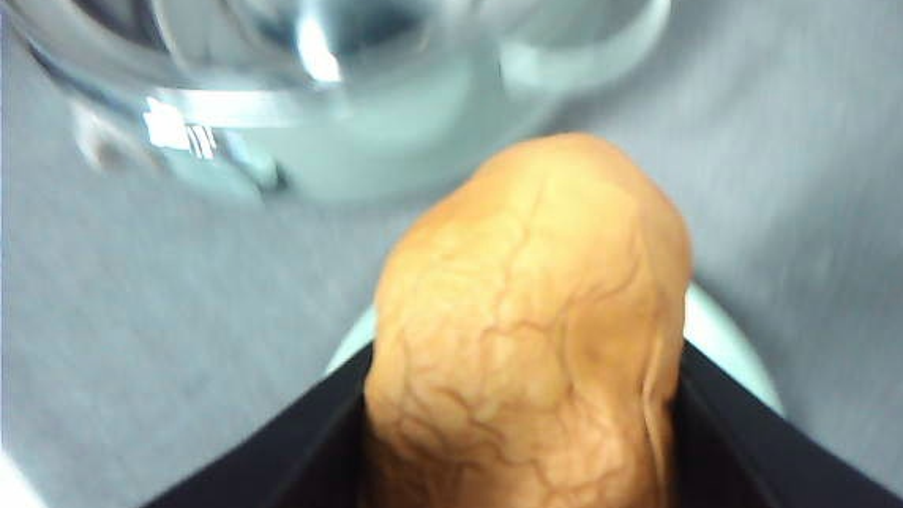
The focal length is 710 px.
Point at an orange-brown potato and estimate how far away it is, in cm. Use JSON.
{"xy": [521, 384], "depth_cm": 8.7}
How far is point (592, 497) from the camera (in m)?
0.086
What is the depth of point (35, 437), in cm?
33.0
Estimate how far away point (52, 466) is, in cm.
32.6
